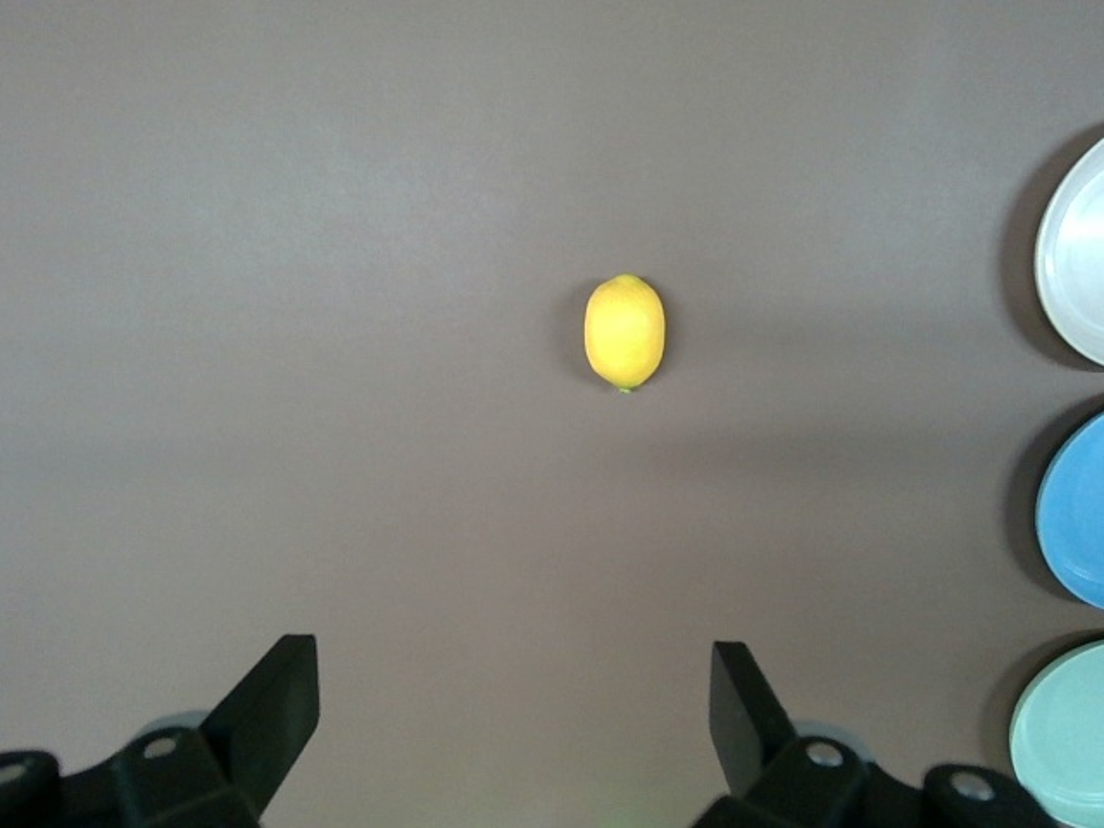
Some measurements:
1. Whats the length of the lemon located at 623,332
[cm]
approx. 8.9 centimetres
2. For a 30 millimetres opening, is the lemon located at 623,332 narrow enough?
no
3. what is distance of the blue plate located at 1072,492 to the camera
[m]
approx. 0.568 metres
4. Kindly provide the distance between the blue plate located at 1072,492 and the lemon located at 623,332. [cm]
approx. 41.7 centimetres
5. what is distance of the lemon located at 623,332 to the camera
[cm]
approx. 50.0 centimetres
